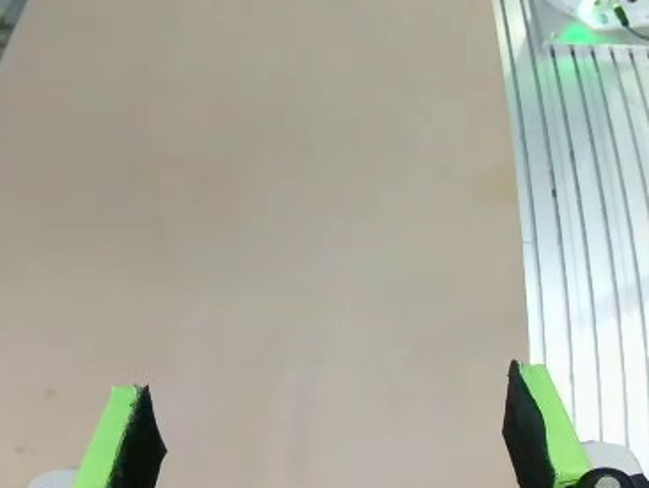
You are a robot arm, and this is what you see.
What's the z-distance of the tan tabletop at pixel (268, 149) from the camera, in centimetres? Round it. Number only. 63
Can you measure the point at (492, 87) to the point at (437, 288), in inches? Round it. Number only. 9
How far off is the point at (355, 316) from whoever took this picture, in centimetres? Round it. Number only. 55
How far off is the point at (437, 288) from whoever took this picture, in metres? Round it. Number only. 0.55
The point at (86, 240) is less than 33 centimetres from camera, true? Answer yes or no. No.
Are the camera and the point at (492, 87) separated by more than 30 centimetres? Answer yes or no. Yes.
